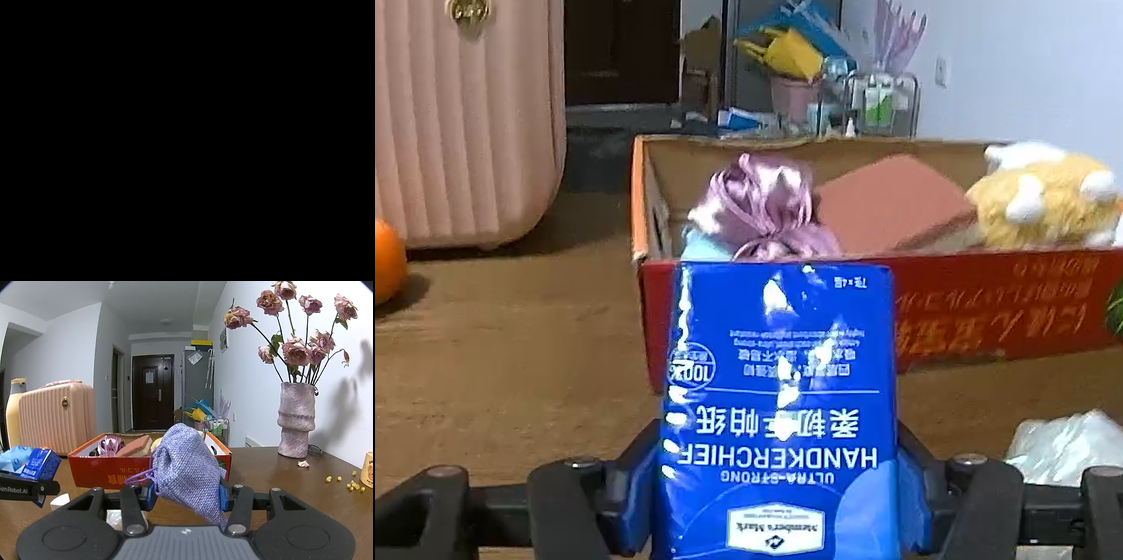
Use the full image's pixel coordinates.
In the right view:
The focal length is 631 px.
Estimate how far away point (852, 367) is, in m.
0.134
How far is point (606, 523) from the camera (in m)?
0.095
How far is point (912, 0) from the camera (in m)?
2.014
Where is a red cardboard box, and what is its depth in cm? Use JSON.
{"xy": [991, 305], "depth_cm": 31.1}
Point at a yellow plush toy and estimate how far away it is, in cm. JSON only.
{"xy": [1045, 201], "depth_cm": 32.0}
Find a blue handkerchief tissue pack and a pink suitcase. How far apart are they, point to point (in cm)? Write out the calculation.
Blue handkerchief tissue pack: at (776, 416), depth ≈ 12.9 cm
Pink suitcase: at (378, 87), depth ≈ 34.5 cm
Difference across the image ≈ 31.0 cm
Depth difference = 34.5 − 12.9 = 21.6 cm
Straight-line distance = √(difference across the image² + depth difference²) = √(31.0² + 21.6²) = 37.8 cm
